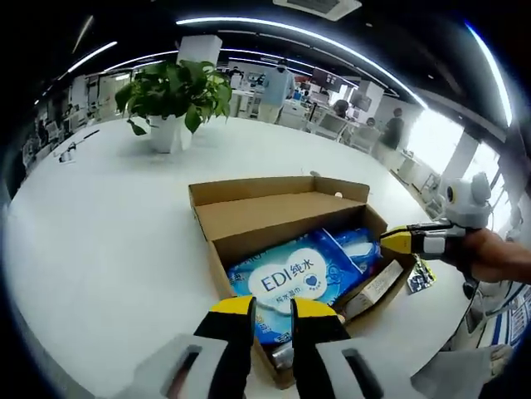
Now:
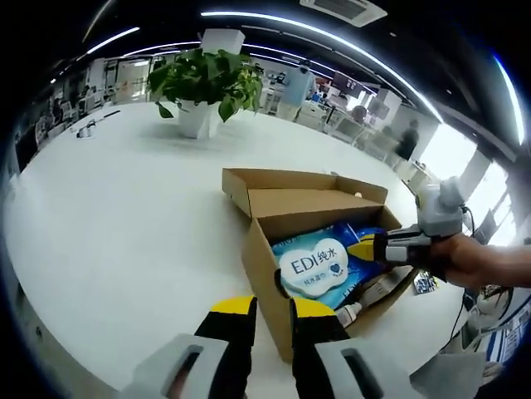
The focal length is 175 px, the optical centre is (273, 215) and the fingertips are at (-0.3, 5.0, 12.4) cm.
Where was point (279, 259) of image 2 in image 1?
[248, 278]
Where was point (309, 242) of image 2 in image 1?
[280, 255]
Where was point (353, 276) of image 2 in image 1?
[332, 287]
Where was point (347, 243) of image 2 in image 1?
[325, 252]
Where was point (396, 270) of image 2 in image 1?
[384, 274]
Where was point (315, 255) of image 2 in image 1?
[288, 269]
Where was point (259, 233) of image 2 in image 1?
[215, 256]
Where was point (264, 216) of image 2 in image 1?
[220, 237]
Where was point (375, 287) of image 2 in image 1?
[359, 297]
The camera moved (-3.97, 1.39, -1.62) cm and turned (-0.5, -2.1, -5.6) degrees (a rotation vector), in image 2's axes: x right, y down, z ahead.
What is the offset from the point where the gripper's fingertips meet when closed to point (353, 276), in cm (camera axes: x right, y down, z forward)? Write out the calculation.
In image 1: (332, 287)
Lens distortion: too large to triangulate
Depth by eye ≈ 22.4 cm
Right of the camera ≈ 11.5 cm
Down from the camera ≈ 8.7 cm
From the fingertips = (right, down, depth) - fingertips = (11.5, 8.7, 22.4) - (-0.3, 5.0, 12.4) = (11.8, 3.7, 10.0) cm
Would closing now pinch that exact spot? no
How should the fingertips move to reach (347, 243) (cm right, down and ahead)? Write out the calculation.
In image 1: (325, 252)
Lens distortion: too large to triangulate
Depth by eye ≈ 25.5 cm
Right of the camera ≈ 11.6 cm
Down from the camera ≈ 4.4 cm
From the fingertips = (right, down, depth) - fingertips = (11.6, 4.4, 25.5) - (-0.3, 5.0, 12.4) = (11.9, -0.6, 13.1) cm
Would closing now pinch that exact spot? no
